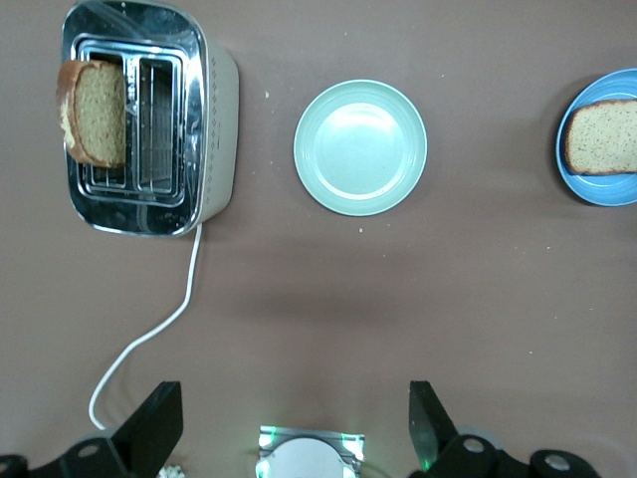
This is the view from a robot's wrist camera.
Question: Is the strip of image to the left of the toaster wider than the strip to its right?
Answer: No.

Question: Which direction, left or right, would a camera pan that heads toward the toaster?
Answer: Left.

